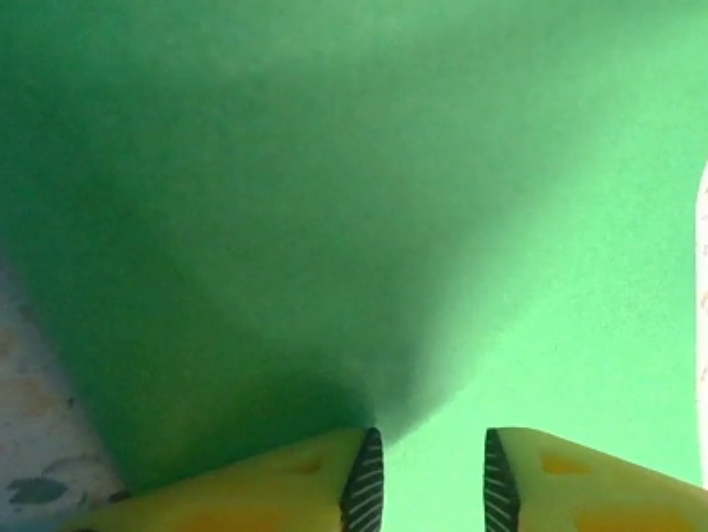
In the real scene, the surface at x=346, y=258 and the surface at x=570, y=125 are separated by 3.8 cm, point to point.
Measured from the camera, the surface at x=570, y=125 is 9.2 cm away.
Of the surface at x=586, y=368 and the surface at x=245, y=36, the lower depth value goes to the surface at x=245, y=36.
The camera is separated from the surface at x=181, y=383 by 7.3 cm.
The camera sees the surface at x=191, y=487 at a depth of 7.6 cm.
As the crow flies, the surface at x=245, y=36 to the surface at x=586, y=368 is 8.7 cm.
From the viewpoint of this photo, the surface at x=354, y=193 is 7.5 cm away.
